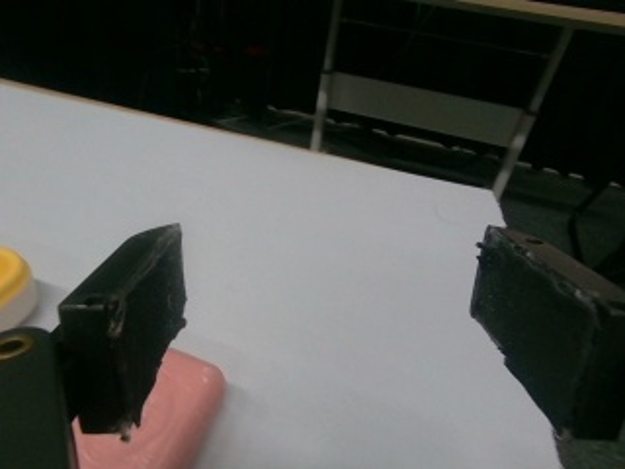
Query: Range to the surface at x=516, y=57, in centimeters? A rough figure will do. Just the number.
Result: 178
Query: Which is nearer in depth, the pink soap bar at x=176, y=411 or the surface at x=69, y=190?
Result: pink soap bar at x=176, y=411
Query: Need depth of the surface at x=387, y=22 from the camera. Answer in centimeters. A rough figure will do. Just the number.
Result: 190
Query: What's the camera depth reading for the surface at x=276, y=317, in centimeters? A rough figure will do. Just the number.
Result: 26
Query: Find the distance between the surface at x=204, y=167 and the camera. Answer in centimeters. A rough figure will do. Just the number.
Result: 41
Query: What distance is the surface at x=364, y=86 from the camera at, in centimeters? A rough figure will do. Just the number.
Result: 179
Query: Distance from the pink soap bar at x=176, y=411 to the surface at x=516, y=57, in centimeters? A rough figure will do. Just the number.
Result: 200
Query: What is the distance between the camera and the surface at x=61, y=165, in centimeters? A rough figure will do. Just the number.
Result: 38
